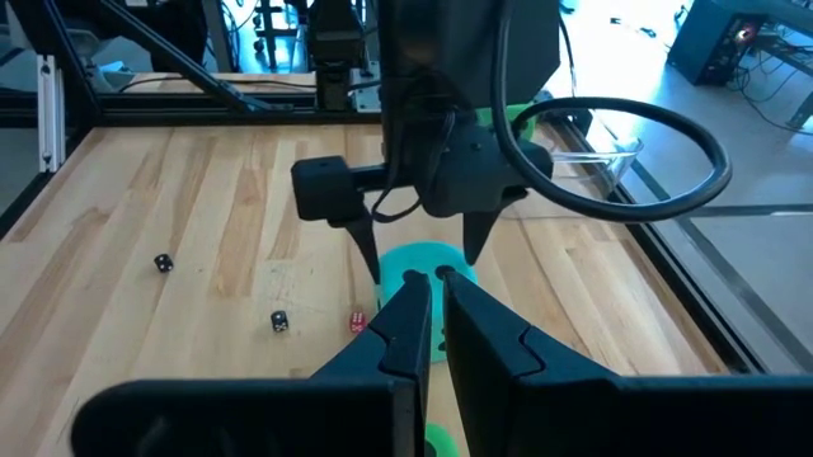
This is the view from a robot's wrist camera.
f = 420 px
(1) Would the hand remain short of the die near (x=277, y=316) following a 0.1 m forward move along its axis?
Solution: yep
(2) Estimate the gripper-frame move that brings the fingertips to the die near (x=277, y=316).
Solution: It's 128 mm left, 158 mm down and 233 mm forward in the gripper's frame.
